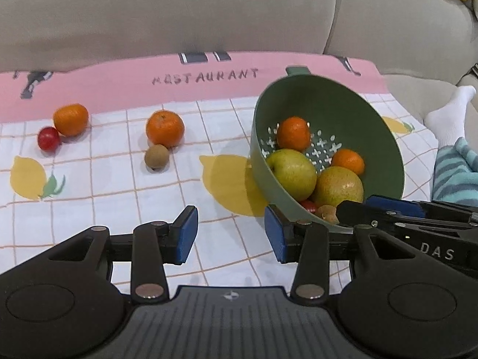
Find the true width of the brown fruit at 156,157. Use cm.
=> 2.7 cm.
Taking depth into account, what's the distance between the mandarin at 71,120 and the brown fruit at 156,157? Use cm.
=> 11.4 cm.
How far from the red cherry-like fruit at 48,138 is the checked cloth at 112,195? Use cm.
=> 10.5 cm.
Estimate the distance from the camera to the mandarin at 71,120. Use cm.
=> 27.8 cm.
